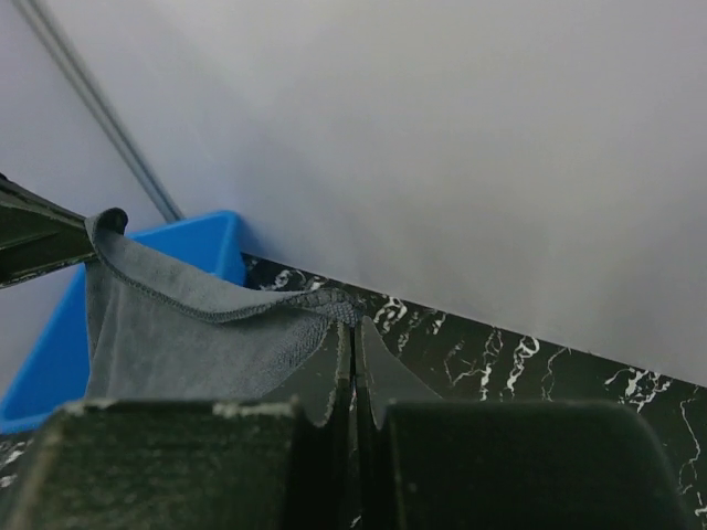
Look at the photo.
For the spot at (625, 294) and the spot at (339, 203), which is farther from the camera? -> the spot at (339, 203)
What's the distance between the spot at (506, 80) and the spot at (601, 265)? -> about 22.8 cm
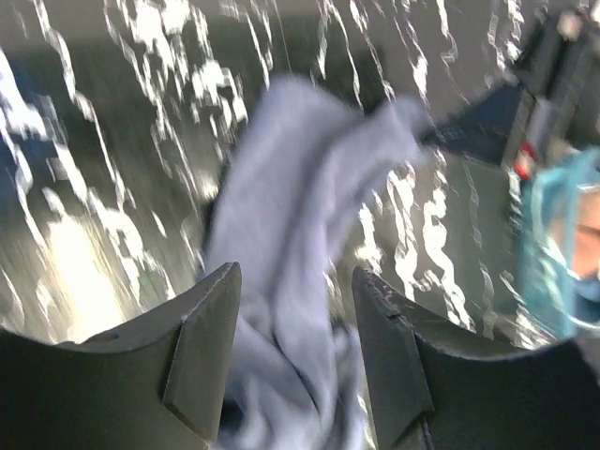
For the spot at (333, 97) and the spot at (11, 215), which is farther from the camera? -> the spot at (333, 97)
What's the distance between the spot at (231, 204) and the spot at (198, 57)? -> about 11.1 cm
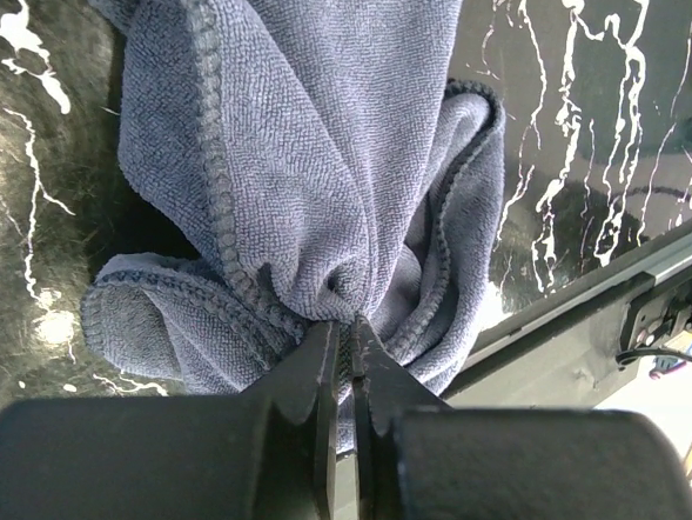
For the spot at (504, 24) and the spot at (348, 106), which is farther from the camera? -> the spot at (504, 24)
What's the distance between the spot at (593, 4) and the spot at (348, 106)? -> about 15.7 cm
